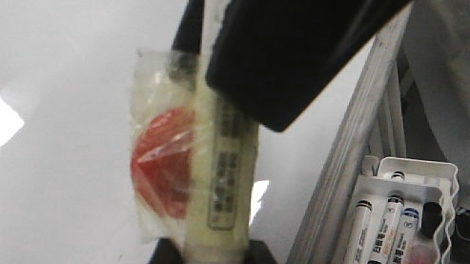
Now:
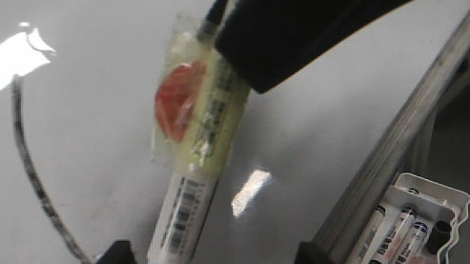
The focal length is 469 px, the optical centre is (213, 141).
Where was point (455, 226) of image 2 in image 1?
[446, 202]
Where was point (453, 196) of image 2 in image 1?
[439, 171]
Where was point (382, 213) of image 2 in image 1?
[369, 208]
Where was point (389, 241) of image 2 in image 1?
[382, 236]
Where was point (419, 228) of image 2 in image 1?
[410, 214]
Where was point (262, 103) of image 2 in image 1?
hidden
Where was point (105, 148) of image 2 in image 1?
[21, 234]
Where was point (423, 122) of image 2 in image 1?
[376, 110]
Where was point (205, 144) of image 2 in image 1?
moved
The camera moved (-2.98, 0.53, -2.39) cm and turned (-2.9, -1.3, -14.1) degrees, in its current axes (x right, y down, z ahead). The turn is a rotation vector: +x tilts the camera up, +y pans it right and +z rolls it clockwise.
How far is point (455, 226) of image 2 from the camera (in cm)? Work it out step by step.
In image 1: (446, 202)
Lens distortion: small
With the camera's turn undone = (446, 202) rotated by (2.9, 1.3, 14.1) degrees = (438, 235)
Parallax in x = 438 − 455 = -17 px
Pixels from centre = 438 − 213 = 225 px
Depth = (focal length × move right − pixels from centre × move ahead) / parallax = (469 × (-2.98) − 225 × (-2.39)) / (-17) = (-1397.62 − (-537.75)) / (-17) = -859.87 / (-17) = 50.6 cm
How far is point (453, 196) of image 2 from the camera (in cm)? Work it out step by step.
In image 1: (439, 171)
Lens distortion: small
With the camera's turn undone = (439, 171) rotated by (2.9, 1.3, 14.1) degrees = (440, 203)
Parallax in x = 440 − 453 = -13 px
Pixels from centre = 440 − 213 = 227 px
Depth = (focal length × move right − pixels from centre × move ahead) / parallax = (469 × (-2.98) − 227 × (-2.39)) / (-13) = (-1397.62 − (-542.53)) / (-13) = -855.09 / (-13) = 65.8 cm
